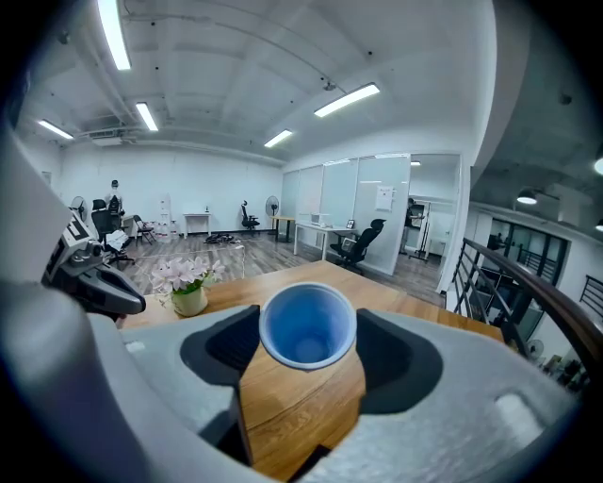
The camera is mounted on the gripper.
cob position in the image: Not in view
pixel of the blue cup: (308, 324)
